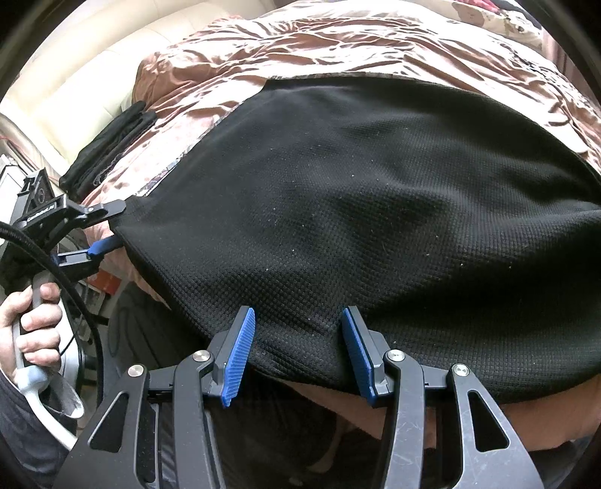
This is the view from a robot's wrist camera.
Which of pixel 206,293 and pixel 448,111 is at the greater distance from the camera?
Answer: pixel 448,111
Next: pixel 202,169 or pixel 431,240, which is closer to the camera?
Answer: pixel 431,240
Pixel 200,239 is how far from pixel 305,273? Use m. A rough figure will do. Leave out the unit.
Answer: 0.07
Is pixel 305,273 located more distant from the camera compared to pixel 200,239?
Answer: Nope
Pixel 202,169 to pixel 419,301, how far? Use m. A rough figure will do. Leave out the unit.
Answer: 0.19
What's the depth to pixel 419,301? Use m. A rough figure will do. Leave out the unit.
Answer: 0.10
